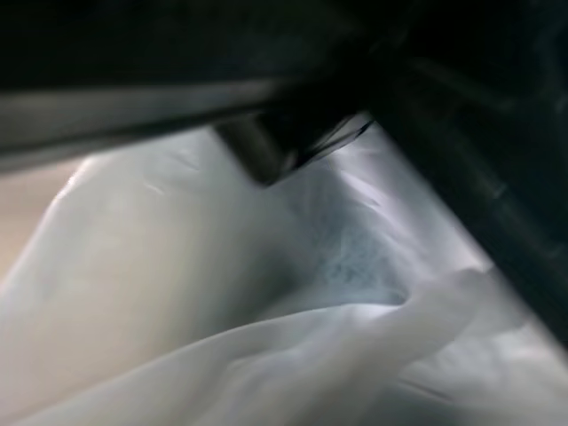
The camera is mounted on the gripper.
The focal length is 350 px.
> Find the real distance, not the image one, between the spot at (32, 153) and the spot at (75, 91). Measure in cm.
1.2
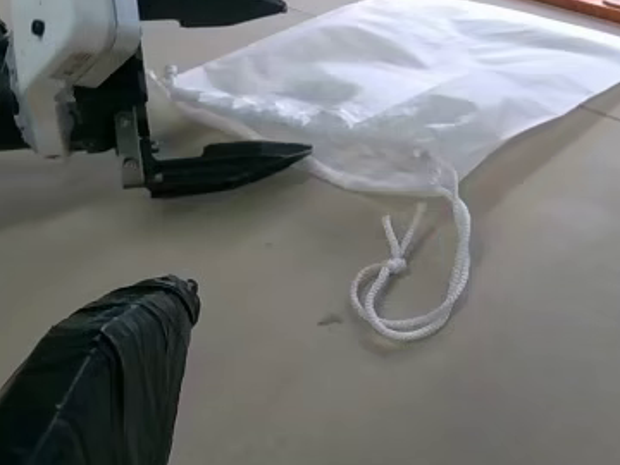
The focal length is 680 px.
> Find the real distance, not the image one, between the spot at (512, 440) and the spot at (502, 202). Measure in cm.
11.5
